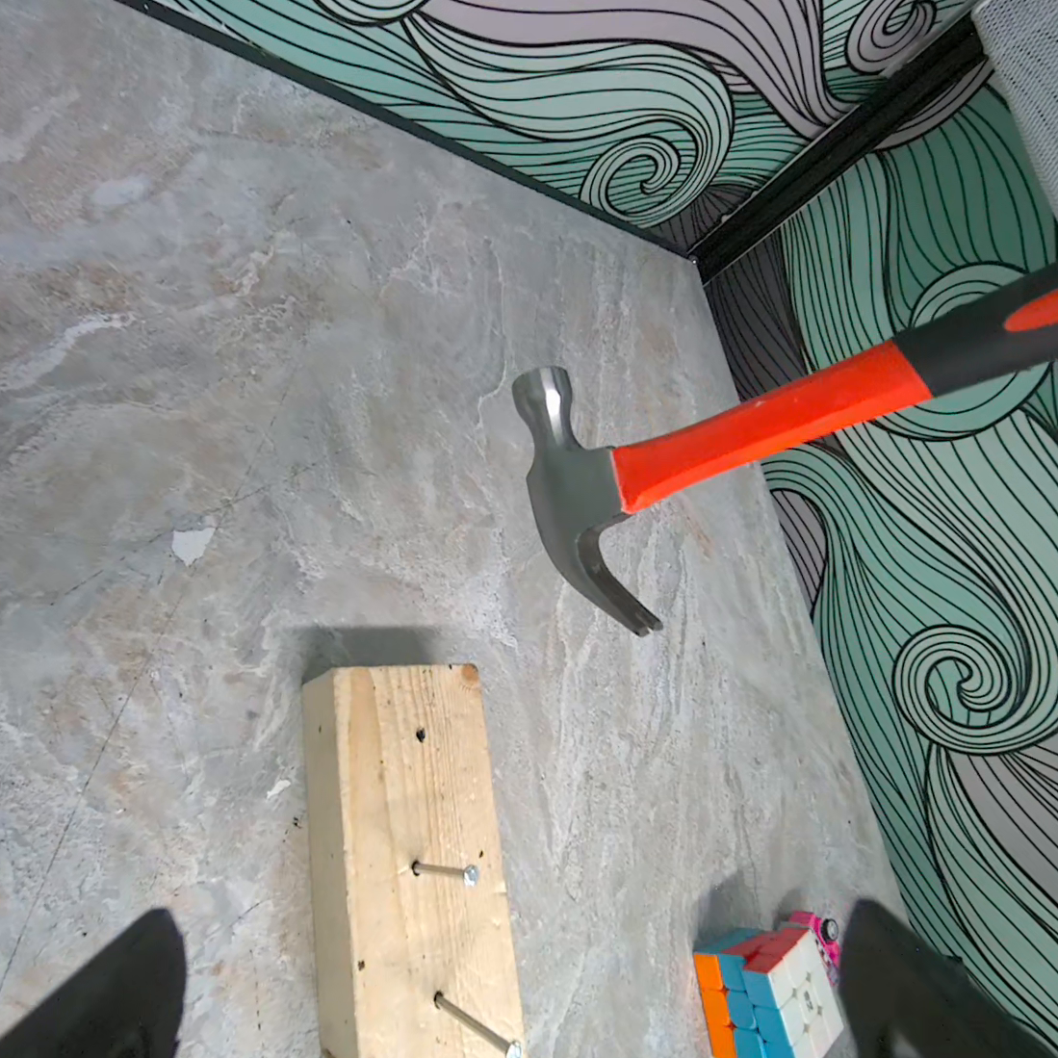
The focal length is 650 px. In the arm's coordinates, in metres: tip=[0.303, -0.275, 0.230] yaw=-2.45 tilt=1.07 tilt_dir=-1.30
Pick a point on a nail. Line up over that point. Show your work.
Nail: pixel (506, 1045)
Spot straight below the gripper: (176, 910)
Offset right in the image: about 0.119 m
Offset up in the image: about -0.046 m
Image right, in the arm's axes = (cos(yaw), sin(yaw)) = (cos(-2.45), sin(-2.45)) = (-0.770, -0.638)
Image up, in the arm's axes = (-sin(yaw), cos(yaw)) = (0.638, -0.770)
Move = offset right * image right + offset up * image up = 0.119 * (-0.770, -0.638) + (-0.046) * (0.638, -0.770) = (-0.121, -0.041) m
New position = tip + move = (0.303, -0.275) + (-0.121, -0.041) = (0.182, -0.316) m
Distance to move = sqrt((-0.121)^2 + (-0.041)^2) = 0.128 m
Lined up before the move (within 0.02 m)? 0.128 >= 0.02, so no
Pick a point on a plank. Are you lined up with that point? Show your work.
Plank: pixel (398, 753)
Spot straight below the gripper: (176, 910)
Offset right in the image: about 0.070 m
Offset up in the image: about 0.058 m
Image right, in the arm's axes = (cos(yaw), sin(yaw)) = (cos(-2.45), sin(-2.45)) = (-0.770, -0.638)
Image up, in the arm's axes = (-sin(yaw), cos(yaw)) = (0.638, -0.770)
Move = offset right * image right + offset up * image up = 0.070 * (-0.770, -0.638) + 0.058 * (0.638, -0.770) = (-0.017, -0.089) m
New position = tip + move = (0.303, -0.275) + (-0.017, -0.089) = (0.286, -0.364) m
Distance to move = sqrt((-0.017)^2 + (-0.089)^2) = 0.091 m
Lined up (within 0.02 m)? 0.091 >= 0.02, so no
